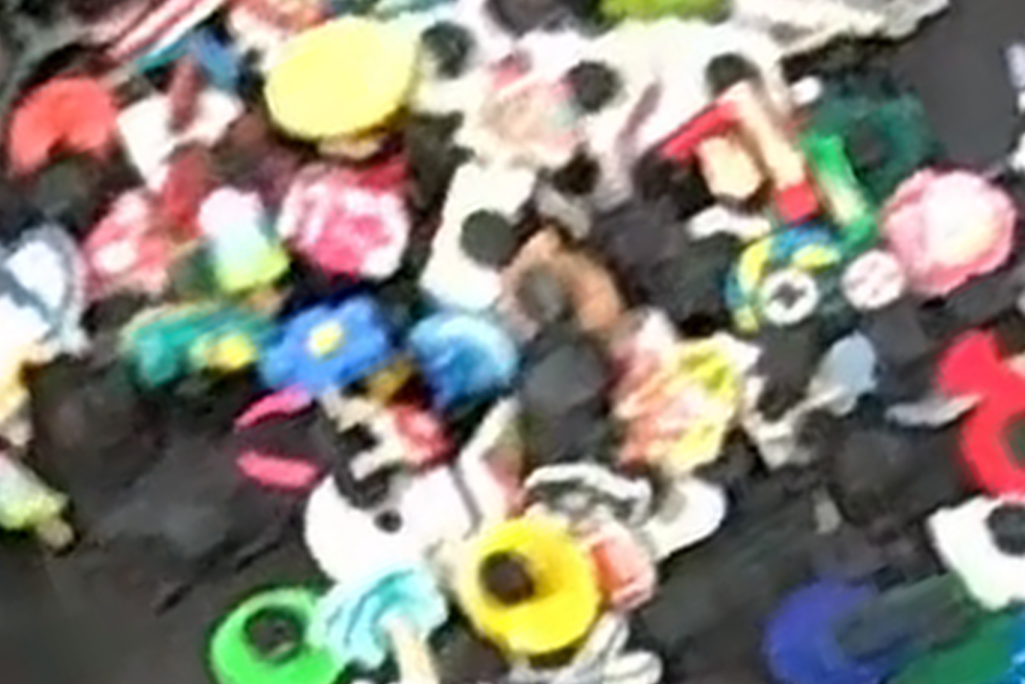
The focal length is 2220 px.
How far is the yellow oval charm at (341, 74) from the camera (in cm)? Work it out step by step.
Edge pixels: (261, 80), (418, 80)
Physical span ≈ 3.2 cm
Apparent span = 418 - 261 = 157 px
Depth = focal length * physical span / apparent span = 2220 * 3.2 / 157 = 45.2 cm
